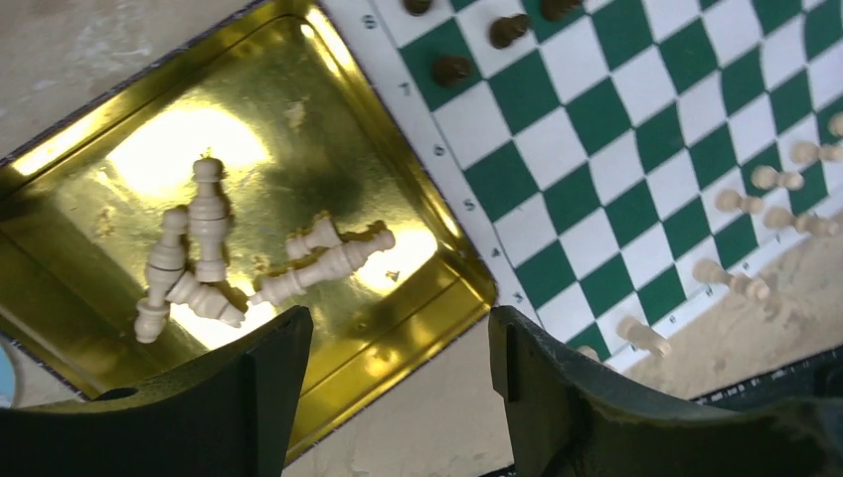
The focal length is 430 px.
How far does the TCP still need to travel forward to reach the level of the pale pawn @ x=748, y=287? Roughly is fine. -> about 9 centimetres
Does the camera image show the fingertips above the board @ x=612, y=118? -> no
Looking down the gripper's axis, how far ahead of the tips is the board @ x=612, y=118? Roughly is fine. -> about 15 centimetres
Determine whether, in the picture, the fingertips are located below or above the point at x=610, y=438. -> above
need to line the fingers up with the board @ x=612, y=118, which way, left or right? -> right
